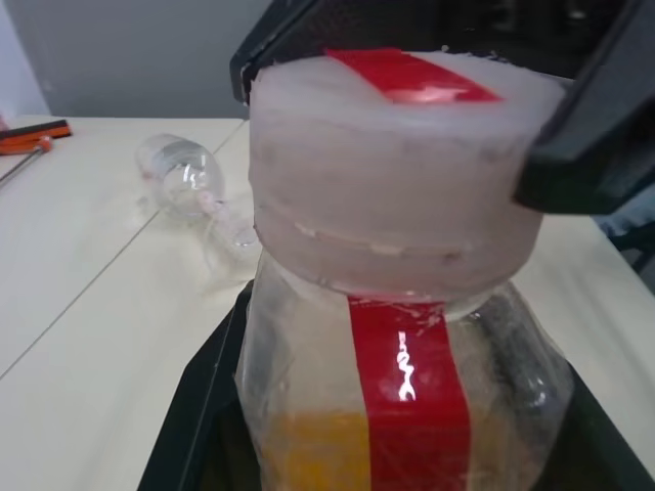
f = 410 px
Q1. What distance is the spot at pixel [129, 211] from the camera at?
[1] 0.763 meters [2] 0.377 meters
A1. [2]

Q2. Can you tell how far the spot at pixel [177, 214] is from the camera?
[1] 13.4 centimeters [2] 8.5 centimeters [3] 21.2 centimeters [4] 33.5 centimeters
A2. [4]

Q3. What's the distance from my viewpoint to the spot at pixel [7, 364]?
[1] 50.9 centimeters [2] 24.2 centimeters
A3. [2]

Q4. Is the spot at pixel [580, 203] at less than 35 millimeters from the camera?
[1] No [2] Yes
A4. [1]

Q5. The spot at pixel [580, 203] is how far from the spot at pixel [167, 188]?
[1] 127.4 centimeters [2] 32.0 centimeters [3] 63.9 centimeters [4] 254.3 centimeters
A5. [2]

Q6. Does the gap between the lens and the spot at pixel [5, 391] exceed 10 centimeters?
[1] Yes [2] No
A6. [1]

